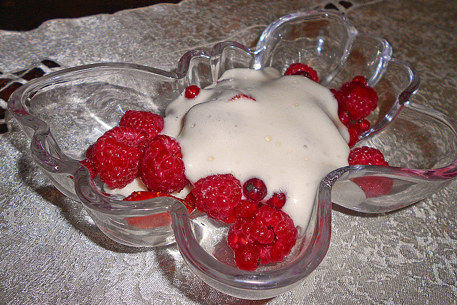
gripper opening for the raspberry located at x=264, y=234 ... 2.3 centimetres
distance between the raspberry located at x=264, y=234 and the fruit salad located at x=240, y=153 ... 3.2 centimetres
